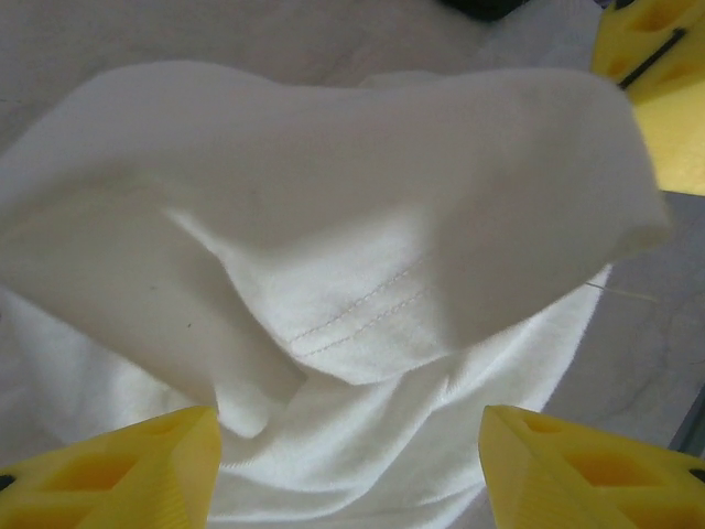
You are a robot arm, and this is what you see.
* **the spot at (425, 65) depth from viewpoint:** 0.384m
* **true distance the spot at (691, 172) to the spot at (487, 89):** 0.044m
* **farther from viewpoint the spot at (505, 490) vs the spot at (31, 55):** the spot at (31, 55)
